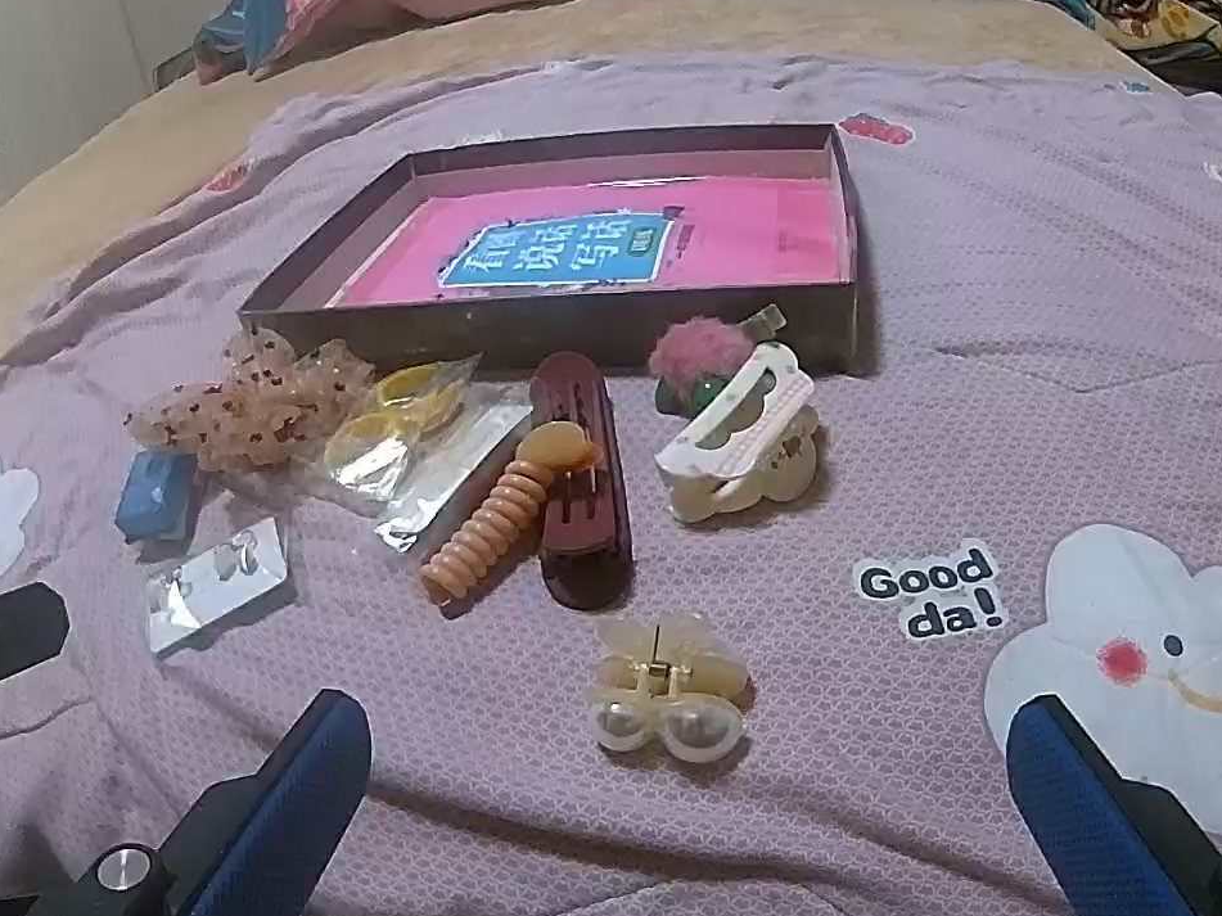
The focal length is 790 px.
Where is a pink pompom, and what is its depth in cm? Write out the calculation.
Location: (698, 350)
Edges: (650, 370), (746, 334)
Apparent size = sqrt((746 - 650)^2 + (370 - 334)^2) = 103 px
True size ≈ 4.1 cm
Depth = focal length * true size / apparent size = 790 * 4.1 / 103 = 31.4 cm
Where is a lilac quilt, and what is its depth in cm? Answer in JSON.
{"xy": [1184, 443], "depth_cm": 27.6}
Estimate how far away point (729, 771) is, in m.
0.212
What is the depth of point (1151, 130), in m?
0.535
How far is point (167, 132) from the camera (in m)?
0.999
